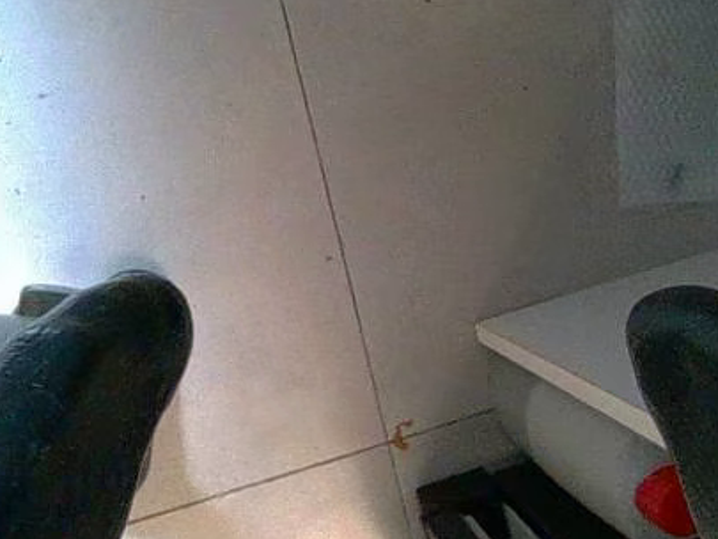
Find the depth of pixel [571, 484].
54.4 cm.
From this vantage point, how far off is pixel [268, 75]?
59.4 cm.
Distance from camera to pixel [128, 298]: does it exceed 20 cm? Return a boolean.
False
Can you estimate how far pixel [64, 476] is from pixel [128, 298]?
2.7 cm.
